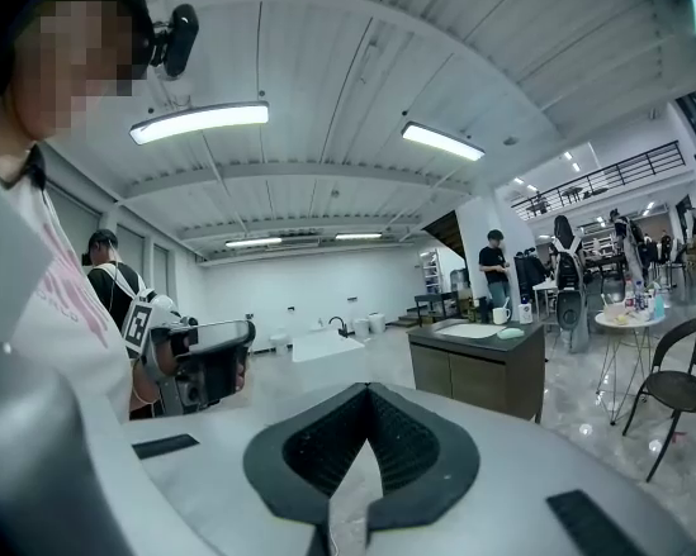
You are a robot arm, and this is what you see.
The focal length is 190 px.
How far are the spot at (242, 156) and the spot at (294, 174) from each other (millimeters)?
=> 677 mm
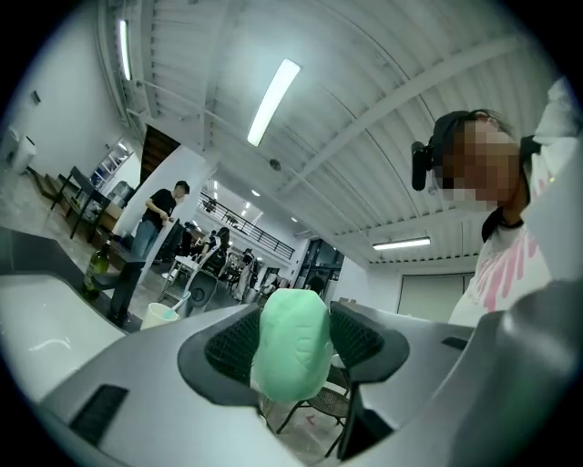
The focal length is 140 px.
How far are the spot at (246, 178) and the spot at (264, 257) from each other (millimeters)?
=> 3199 mm
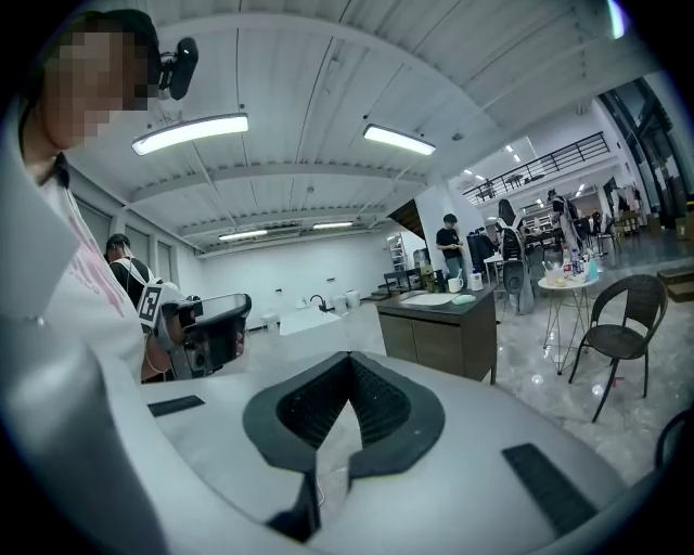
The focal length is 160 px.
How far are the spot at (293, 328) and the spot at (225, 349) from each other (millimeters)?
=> 1864 mm
